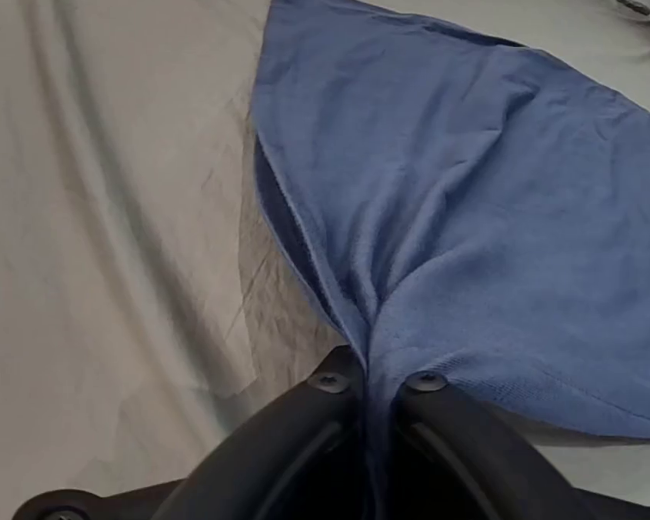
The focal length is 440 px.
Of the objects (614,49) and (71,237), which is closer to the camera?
(71,237)

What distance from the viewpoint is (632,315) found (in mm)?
287

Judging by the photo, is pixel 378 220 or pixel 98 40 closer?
pixel 378 220

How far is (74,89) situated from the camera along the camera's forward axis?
29.1 centimetres

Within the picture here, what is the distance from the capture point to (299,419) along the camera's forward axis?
8.3 cm

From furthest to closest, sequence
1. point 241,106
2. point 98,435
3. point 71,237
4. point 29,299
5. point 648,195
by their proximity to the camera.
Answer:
point 648,195
point 241,106
point 71,237
point 29,299
point 98,435

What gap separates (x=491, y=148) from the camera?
35.5cm

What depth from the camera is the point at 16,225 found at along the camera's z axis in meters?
0.23

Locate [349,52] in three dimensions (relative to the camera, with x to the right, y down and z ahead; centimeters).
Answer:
(2.1, -20.1, 39.3)

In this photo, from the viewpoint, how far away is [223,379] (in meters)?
0.22

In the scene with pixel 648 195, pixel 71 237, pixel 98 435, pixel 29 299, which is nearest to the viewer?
pixel 98 435

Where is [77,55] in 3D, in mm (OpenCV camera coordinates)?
(-220, -160, 312)

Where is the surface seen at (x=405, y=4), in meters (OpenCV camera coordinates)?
(0.107, -0.349, 0.521)

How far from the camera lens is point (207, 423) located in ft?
0.66

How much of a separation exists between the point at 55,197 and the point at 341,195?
185 mm

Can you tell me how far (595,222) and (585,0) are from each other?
37.81 inches

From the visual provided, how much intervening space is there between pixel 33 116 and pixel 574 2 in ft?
3.69

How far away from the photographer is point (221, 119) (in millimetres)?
315

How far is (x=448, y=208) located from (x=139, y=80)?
262mm

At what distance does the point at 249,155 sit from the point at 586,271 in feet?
0.89

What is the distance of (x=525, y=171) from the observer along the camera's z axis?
354 millimetres

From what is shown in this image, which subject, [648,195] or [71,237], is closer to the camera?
[71,237]

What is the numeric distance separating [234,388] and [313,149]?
0.17 metres
